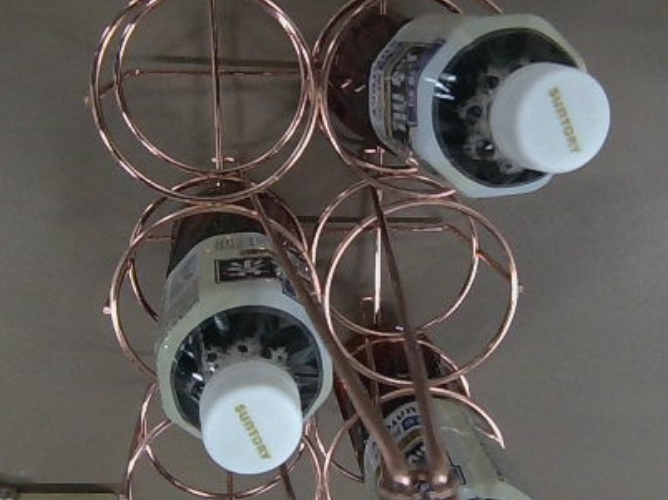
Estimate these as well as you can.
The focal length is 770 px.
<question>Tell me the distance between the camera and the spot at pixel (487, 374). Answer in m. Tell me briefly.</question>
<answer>Depth: 0.482 m.</answer>
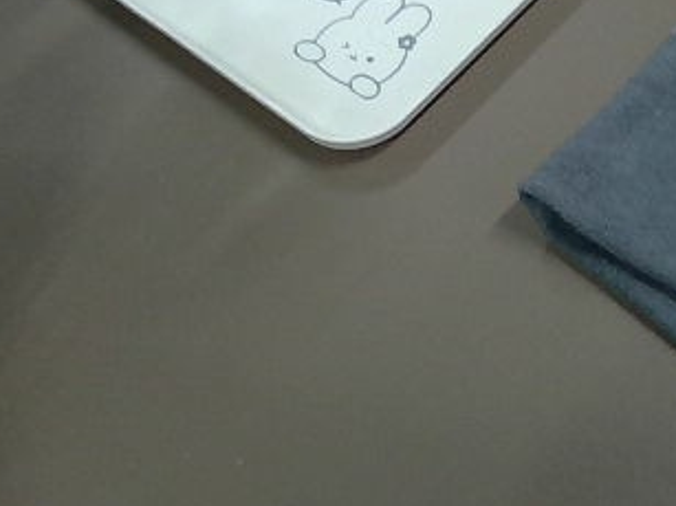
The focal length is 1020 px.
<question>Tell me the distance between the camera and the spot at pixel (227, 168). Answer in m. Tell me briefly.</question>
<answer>Depth: 0.503 m.</answer>
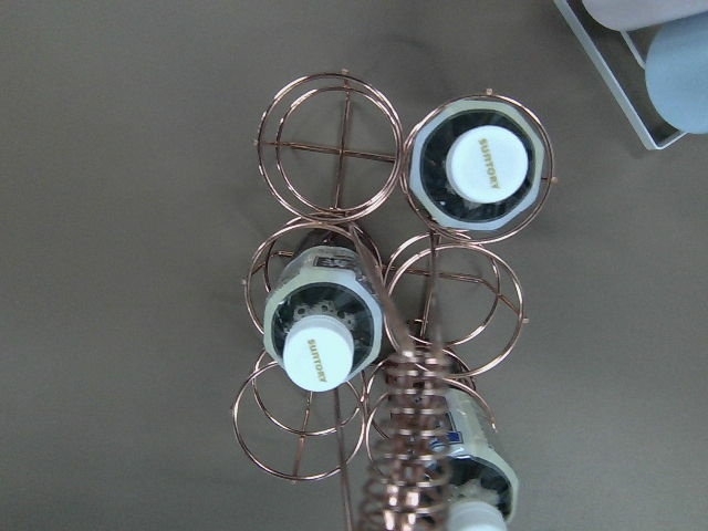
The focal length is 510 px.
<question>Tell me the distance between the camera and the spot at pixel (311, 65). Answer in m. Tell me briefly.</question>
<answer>Depth: 0.402 m.</answer>
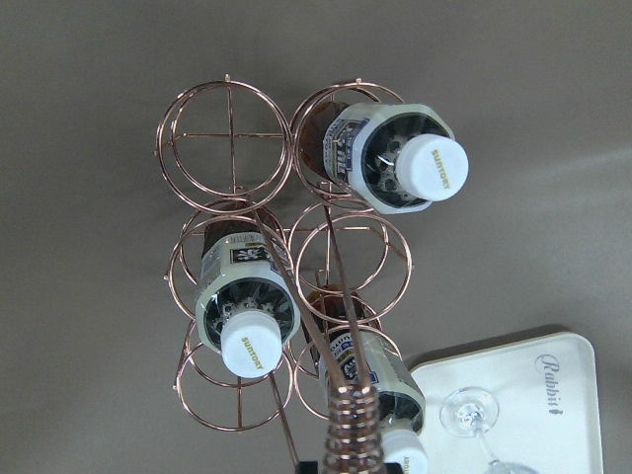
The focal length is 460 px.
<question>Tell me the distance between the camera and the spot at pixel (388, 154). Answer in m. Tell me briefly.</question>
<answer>Depth: 0.261 m.</answer>
